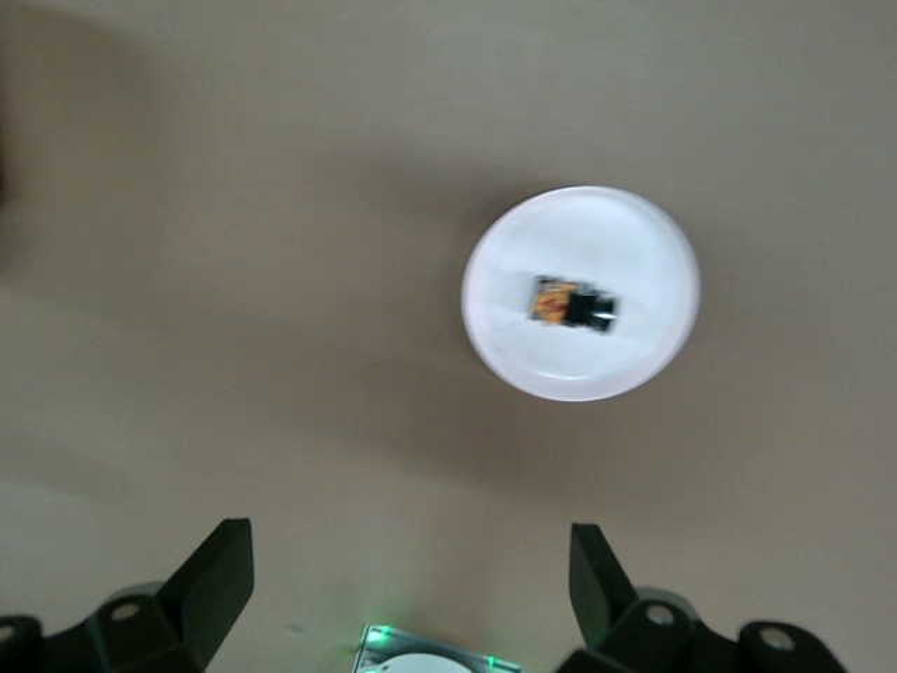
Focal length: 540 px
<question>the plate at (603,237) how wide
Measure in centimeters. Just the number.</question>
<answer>19.0</answer>
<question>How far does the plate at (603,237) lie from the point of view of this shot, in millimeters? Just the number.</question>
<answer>435</answer>
